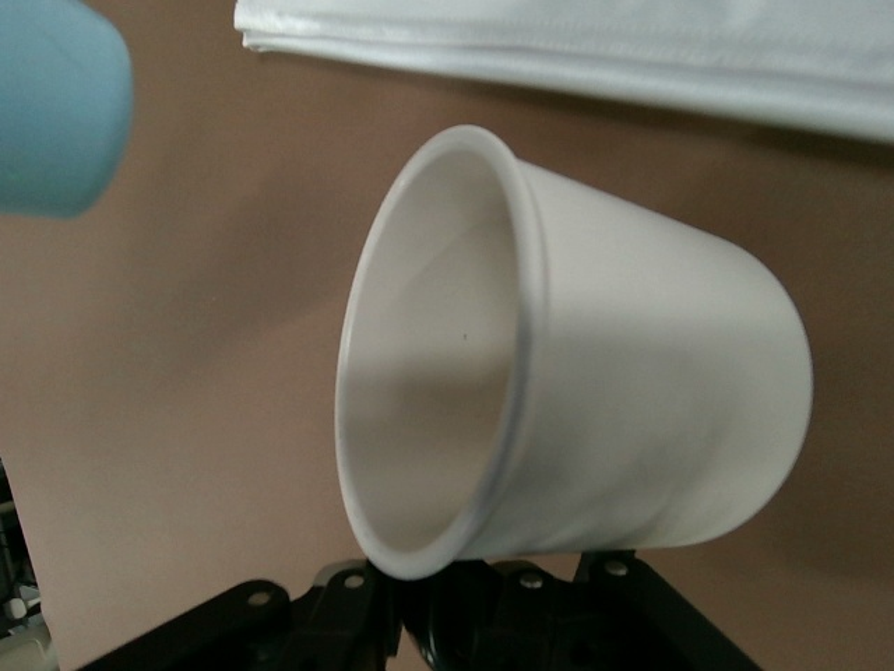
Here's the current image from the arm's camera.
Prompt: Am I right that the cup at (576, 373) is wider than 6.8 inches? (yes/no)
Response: no

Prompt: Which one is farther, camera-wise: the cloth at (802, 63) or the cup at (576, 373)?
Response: the cloth

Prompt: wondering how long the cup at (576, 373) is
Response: around 5 inches

